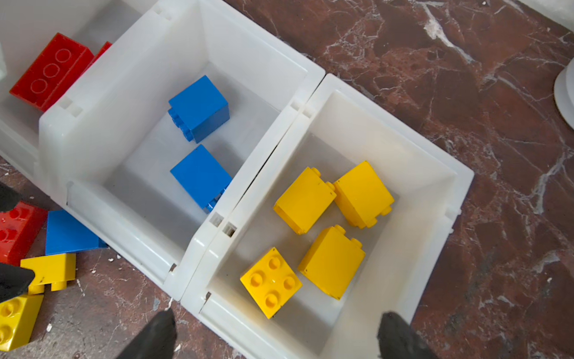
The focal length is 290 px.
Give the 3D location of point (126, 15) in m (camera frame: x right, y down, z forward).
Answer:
(-0.165, -0.158, 0.282)

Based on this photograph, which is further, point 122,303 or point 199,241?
point 122,303

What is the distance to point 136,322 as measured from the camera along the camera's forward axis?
23.1 centimetres

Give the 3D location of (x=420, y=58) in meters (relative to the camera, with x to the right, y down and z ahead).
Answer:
(0.145, -0.125, 0.321)

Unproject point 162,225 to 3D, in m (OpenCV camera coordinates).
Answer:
(-0.105, 0.035, 0.245)

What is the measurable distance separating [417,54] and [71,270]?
37.9 cm

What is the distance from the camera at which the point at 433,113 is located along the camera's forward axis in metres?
0.31

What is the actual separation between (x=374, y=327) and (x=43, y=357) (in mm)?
239

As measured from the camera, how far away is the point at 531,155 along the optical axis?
1.023 ft

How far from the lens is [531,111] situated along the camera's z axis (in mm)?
324

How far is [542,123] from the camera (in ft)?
1.06

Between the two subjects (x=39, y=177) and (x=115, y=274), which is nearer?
(x=39, y=177)

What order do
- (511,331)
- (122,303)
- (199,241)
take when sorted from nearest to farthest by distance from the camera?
(199,241) < (122,303) < (511,331)

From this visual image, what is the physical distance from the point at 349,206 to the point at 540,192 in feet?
0.68

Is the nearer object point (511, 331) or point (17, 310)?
point (17, 310)

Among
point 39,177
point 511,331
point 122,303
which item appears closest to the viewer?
point 39,177

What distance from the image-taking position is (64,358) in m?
0.22

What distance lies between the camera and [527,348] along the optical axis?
269 mm

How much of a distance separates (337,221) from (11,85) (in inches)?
12.36

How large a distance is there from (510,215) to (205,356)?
0.30m

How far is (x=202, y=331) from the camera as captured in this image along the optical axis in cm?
23.6

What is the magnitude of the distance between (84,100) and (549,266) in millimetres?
405

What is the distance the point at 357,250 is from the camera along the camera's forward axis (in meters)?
0.23
